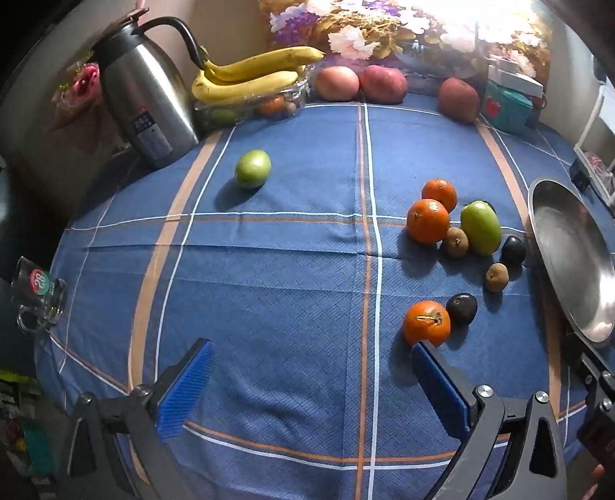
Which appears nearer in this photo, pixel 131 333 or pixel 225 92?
pixel 131 333

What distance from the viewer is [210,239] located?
0.753 feet

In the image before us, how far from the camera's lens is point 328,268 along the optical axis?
0.660 feet

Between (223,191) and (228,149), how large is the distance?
8.8 cm

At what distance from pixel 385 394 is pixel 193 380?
5.38 inches

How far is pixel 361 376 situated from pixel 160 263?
0.767 feet

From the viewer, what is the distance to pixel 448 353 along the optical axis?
0.159m

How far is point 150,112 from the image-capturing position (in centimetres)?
22.1

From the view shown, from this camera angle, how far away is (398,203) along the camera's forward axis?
8.69 inches

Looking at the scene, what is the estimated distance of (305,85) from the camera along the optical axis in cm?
26.9

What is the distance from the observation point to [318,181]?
243 mm

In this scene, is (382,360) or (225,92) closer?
(382,360)

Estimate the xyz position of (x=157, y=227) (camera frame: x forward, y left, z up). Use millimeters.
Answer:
(251, 196, 56)

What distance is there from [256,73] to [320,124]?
146 millimetres

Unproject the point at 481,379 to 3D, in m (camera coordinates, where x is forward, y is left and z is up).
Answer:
(0.144, -0.142, -0.091)

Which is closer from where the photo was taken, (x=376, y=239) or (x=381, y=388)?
(x=381, y=388)

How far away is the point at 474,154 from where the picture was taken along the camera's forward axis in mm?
241
